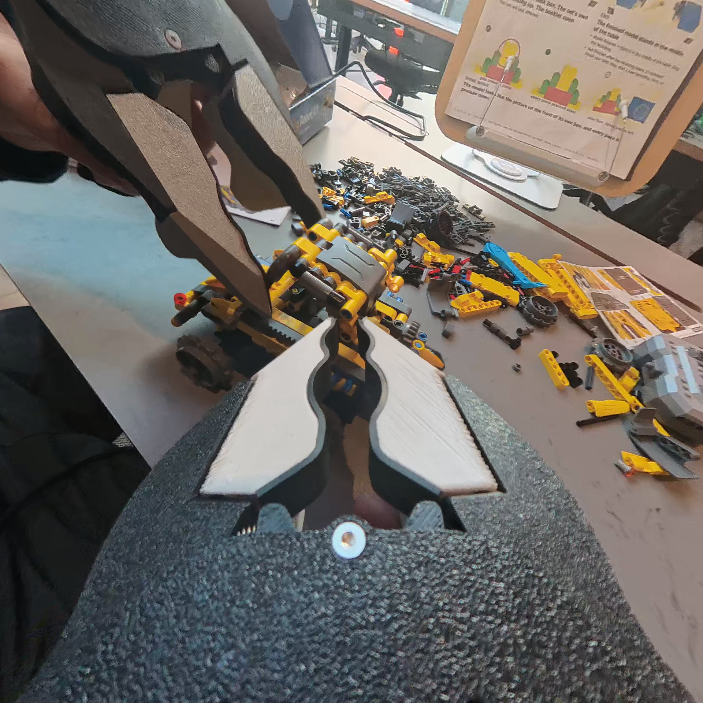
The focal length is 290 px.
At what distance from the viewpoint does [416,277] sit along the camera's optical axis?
12.40 inches

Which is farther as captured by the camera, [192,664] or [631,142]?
[631,142]

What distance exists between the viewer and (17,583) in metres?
0.193

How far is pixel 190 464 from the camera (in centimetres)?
6.9

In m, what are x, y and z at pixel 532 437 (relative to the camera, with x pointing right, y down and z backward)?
(0.141, 0.067, -0.230)

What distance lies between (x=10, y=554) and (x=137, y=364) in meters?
0.156

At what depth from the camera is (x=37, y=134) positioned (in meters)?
0.126

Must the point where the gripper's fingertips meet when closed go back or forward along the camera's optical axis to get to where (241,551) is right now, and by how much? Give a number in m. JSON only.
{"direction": "back", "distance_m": 0.103}

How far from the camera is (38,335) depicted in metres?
0.308

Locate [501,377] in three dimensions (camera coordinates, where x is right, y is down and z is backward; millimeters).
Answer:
(132, 23, -260)

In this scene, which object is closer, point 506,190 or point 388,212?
point 388,212

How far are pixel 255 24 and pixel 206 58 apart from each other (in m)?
0.334

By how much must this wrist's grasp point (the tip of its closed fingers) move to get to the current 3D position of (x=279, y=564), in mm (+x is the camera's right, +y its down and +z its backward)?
(-11, 49, 104)

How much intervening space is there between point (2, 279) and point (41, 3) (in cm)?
136.8

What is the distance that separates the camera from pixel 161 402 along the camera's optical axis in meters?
0.187

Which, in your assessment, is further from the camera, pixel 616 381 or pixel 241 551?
pixel 616 381

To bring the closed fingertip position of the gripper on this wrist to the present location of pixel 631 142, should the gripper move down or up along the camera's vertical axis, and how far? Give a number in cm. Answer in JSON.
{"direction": "up", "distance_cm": 28.3}

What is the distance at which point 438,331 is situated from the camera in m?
0.276

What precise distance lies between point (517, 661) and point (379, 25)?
2.575 metres

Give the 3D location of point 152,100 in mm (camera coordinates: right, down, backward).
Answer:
(-78, -98, -116)

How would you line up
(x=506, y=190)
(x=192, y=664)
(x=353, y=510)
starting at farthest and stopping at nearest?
(x=506, y=190)
(x=353, y=510)
(x=192, y=664)

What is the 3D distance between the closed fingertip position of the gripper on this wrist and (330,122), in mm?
553

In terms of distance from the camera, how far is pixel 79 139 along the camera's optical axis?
10.5 centimetres

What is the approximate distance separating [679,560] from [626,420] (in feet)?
0.339

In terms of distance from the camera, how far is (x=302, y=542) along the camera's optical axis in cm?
5.1

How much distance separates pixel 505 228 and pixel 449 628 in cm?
49.7

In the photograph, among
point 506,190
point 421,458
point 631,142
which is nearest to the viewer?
point 421,458
